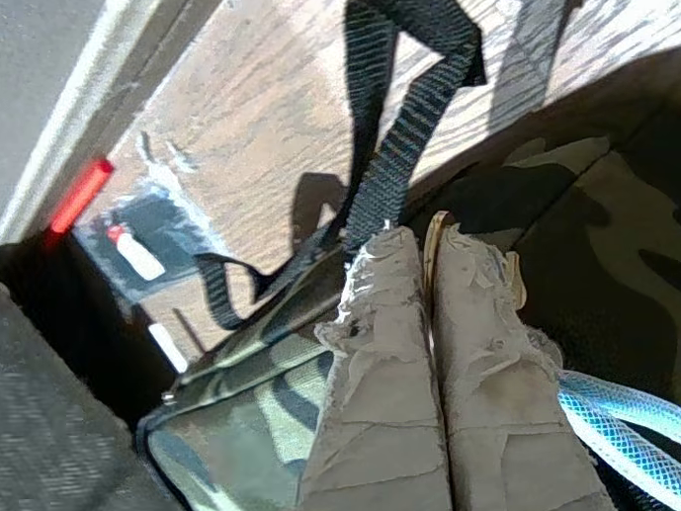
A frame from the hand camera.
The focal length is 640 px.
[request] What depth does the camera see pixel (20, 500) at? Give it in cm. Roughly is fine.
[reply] Pixel (20, 500) sits about 59 centimeters away.
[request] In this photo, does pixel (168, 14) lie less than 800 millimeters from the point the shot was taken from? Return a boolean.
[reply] true
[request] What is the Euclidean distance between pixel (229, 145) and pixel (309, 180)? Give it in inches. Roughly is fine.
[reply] Approximately 3 inches.
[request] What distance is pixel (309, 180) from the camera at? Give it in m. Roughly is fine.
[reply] Maybe 0.45 meters.
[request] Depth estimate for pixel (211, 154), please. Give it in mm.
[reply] Approximately 509 millimeters.
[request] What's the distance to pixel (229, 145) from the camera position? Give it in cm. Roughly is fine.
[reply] About 49 centimeters.
